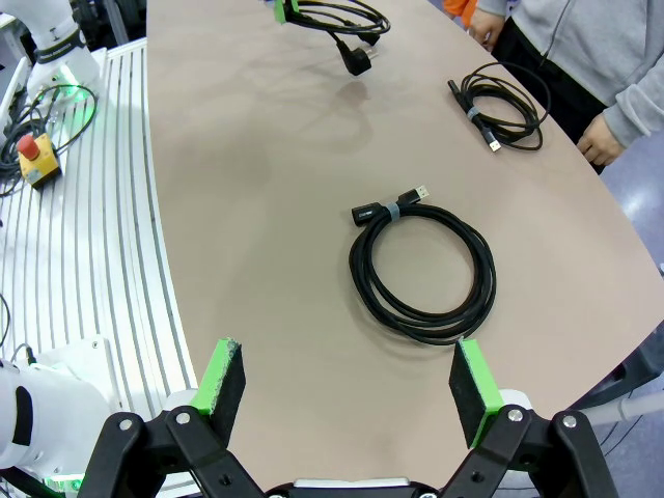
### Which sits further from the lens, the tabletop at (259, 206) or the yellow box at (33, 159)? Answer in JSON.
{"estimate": "yellow box"}

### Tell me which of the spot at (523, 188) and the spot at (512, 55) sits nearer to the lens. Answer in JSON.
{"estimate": "spot at (523, 188)"}

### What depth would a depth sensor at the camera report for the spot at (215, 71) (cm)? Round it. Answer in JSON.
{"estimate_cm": 52}

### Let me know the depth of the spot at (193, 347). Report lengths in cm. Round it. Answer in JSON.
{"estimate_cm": 33}

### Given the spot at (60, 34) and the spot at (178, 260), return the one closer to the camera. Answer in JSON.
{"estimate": "spot at (178, 260)"}

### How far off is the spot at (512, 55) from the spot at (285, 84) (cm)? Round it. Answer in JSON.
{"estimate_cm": 54}

